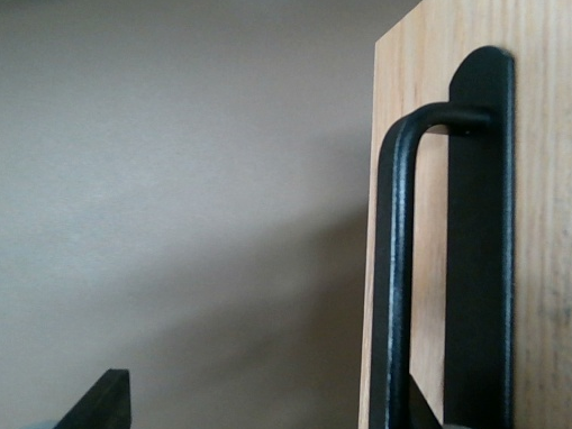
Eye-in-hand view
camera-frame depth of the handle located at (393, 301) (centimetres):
12.3
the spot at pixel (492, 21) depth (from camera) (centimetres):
15.1
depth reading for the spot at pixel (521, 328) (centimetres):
12.7
